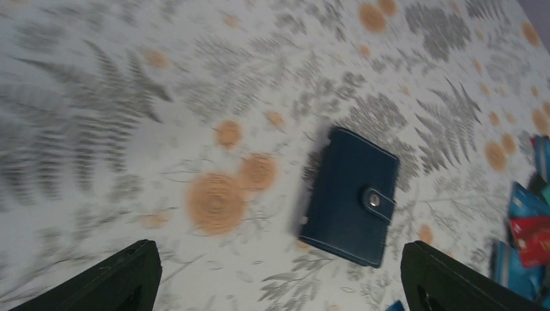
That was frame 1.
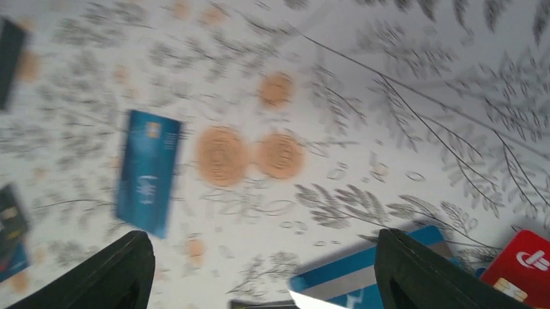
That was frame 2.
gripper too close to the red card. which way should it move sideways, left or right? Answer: left
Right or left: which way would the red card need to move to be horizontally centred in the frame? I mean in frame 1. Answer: left
